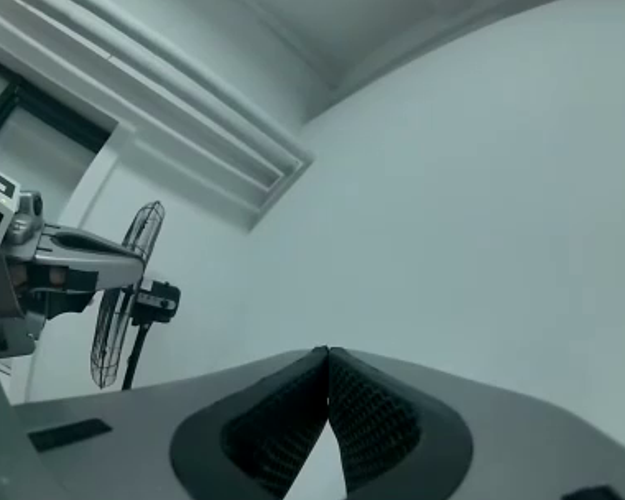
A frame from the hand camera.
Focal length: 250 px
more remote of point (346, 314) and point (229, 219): point (229, 219)
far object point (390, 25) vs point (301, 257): point (390, 25)
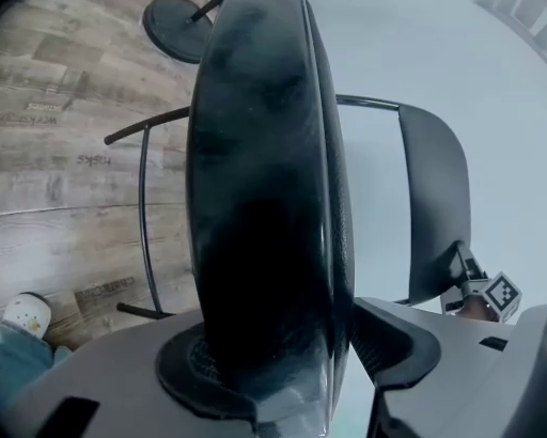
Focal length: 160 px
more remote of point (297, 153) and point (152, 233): point (152, 233)
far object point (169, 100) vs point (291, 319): point (169, 100)
